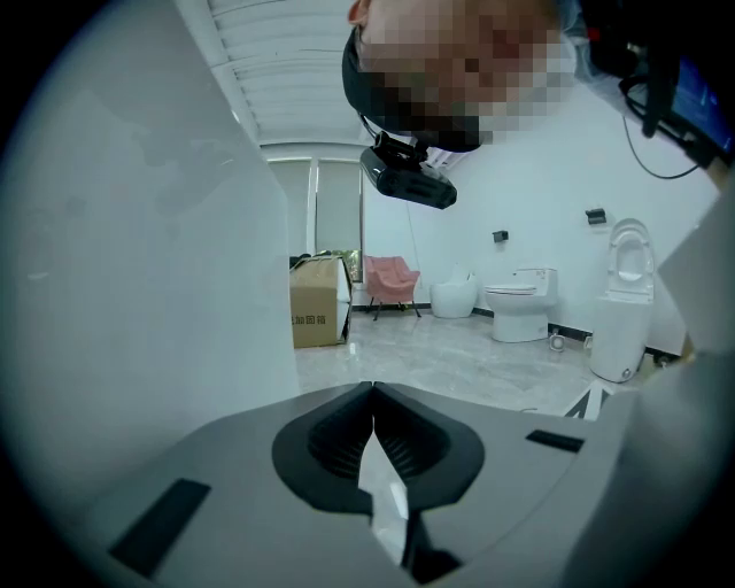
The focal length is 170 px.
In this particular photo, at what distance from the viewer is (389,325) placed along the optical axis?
1.840 m

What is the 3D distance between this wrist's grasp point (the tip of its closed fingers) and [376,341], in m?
1.279

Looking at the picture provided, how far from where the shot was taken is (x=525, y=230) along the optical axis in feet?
4.923

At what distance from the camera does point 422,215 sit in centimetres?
275.7

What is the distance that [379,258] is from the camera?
2.630 m

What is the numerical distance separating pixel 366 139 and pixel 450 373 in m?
3.238

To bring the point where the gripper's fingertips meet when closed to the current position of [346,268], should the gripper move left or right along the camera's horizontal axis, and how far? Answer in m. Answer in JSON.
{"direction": "left", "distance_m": 0.183}

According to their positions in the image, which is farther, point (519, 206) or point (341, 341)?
point (519, 206)

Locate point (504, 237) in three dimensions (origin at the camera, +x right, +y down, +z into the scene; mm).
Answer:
(1642, -706, 1753)

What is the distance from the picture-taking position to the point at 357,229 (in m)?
2.749

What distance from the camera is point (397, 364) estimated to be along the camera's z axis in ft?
3.156

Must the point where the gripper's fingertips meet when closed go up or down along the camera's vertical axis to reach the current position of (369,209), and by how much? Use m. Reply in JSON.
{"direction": "up", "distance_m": 1.434}

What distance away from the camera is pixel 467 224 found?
240.3cm

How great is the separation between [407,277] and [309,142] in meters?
2.769

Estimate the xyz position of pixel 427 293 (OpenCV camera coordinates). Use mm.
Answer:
(980, -21, 2878)

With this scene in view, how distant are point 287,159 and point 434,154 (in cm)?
244.3

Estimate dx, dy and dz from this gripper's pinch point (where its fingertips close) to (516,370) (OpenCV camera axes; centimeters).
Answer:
(80.2, 36.9, 63.9)

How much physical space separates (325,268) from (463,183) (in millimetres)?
2750

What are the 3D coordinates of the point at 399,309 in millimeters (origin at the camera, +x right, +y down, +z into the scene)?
(461, 241, 2758)

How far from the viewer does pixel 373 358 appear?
104.3cm

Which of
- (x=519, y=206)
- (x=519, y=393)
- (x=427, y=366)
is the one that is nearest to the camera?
(x=519, y=393)

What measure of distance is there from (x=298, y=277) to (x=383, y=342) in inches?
31.30

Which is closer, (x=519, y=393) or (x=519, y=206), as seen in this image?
(x=519, y=393)

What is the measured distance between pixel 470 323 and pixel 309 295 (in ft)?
5.729

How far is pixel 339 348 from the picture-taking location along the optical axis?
3.971ft

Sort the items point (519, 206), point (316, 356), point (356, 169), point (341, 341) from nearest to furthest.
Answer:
point (316, 356), point (341, 341), point (519, 206), point (356, 169)

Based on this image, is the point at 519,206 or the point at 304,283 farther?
the point at 519,206
